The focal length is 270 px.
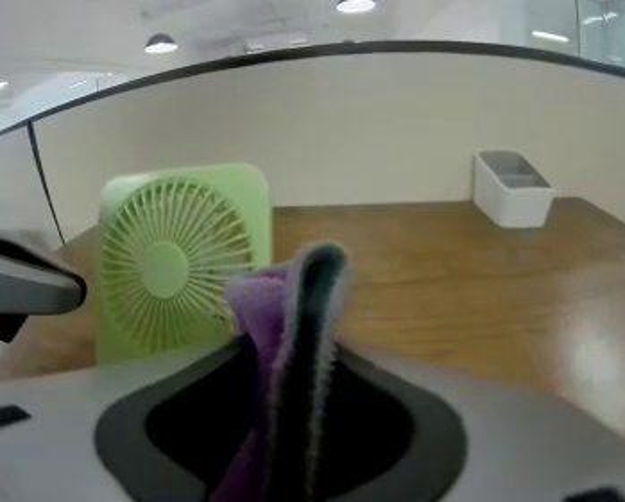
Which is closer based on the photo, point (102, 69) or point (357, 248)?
point (357, 248)

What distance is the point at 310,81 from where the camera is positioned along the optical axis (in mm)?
377

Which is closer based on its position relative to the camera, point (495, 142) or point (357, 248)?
point (357, 248)

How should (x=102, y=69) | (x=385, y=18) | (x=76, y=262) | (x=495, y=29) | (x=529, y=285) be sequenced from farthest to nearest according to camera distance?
(x=385, y=18), (x=102, y=69), (x=495, y=29), (x=76, y=262), (x=529, y=285)

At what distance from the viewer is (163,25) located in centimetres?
364.6

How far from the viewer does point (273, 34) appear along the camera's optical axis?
14.130 ft

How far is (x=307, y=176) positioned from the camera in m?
0.456

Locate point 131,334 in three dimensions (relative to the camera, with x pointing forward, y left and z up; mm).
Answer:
(159, 119, -60)

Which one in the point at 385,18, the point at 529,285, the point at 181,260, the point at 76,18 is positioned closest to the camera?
the point at 181,260

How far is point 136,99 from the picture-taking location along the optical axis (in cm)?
40.4

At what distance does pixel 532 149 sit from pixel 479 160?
127mm

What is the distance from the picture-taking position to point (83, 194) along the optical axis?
52.0 centimetres

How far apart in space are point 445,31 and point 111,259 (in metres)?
4.538

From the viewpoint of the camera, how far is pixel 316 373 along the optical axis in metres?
0.083

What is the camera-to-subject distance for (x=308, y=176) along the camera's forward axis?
0.456m

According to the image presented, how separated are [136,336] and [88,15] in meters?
5.765

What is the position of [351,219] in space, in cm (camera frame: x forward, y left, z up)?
(42.2, -6.3, 4.9)

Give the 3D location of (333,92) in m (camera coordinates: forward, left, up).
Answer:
(0.383, -0.038, 0.252)

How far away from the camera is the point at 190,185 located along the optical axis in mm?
151

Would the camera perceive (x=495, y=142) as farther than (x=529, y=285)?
Yes

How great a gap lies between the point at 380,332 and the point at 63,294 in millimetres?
240

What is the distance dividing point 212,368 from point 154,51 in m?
4.813

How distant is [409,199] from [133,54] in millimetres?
6134
